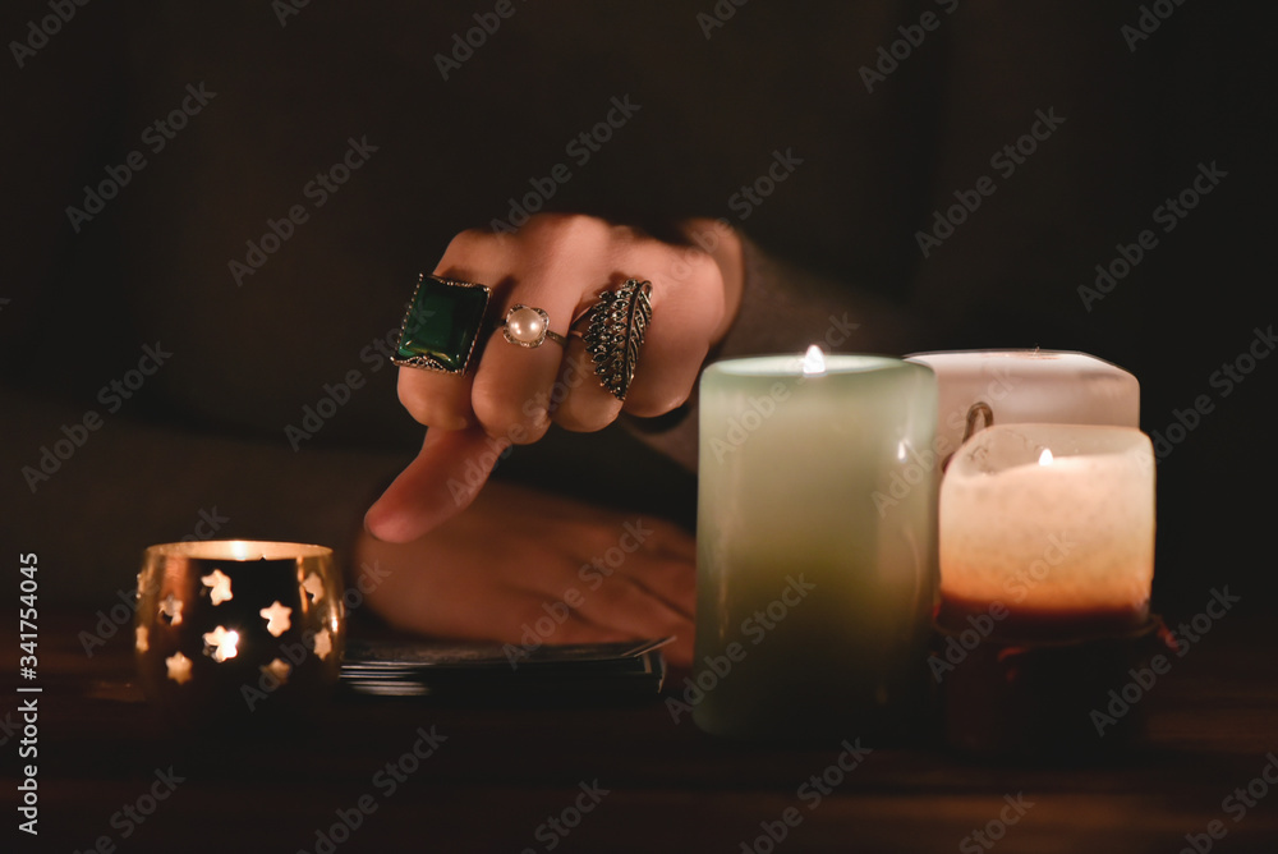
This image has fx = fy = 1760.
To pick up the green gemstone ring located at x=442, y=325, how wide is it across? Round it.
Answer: Maybe 2 centimetres.
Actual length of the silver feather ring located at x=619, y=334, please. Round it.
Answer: close to 3 centimetres
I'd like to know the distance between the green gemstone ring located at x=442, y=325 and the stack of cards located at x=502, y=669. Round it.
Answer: The distance is about 12 centimetres.
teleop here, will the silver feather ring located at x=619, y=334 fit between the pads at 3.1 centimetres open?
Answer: yes
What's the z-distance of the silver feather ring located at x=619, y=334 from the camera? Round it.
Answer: Somewhere near 51 centimetres.
